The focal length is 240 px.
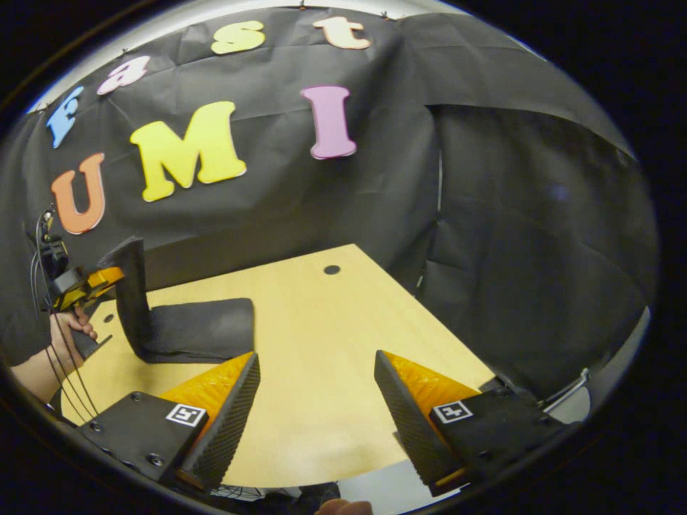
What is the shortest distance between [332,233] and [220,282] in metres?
0.449

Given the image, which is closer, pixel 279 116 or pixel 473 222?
pixel 279 116

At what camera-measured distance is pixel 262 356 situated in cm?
40.4

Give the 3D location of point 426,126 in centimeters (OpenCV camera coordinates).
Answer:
(36.2, -60.8, 75.4)

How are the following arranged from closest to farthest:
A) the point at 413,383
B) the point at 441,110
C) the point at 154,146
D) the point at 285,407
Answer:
1. the point at 413,383
2. the point at 285,407
3. the point at 154,146
4. the point at 441,110

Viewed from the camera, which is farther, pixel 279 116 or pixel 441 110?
pixel 441 110

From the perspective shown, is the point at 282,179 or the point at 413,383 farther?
the point at 282,179

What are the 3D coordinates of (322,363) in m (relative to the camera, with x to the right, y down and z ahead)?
(-0.035, 0.226, 0.387)

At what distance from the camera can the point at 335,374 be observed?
362 millimetres

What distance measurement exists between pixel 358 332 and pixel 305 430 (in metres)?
0.255

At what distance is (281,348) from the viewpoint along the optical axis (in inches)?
16.75

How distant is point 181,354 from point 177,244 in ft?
1.401

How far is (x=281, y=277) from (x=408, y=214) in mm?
581

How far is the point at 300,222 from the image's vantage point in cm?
76.9

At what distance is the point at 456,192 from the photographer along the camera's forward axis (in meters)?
0.833

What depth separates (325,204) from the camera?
2.547ft

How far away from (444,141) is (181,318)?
1151 millimetres

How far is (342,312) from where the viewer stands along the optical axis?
0.525 meters

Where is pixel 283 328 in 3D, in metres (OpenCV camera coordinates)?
(-0.134, 0.183, 0.482)

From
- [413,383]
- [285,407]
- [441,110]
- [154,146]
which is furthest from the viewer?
[441,110]

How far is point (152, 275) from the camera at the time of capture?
0.620 metres

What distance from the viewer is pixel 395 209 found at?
88.4 centimetres

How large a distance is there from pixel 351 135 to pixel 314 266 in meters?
0.532
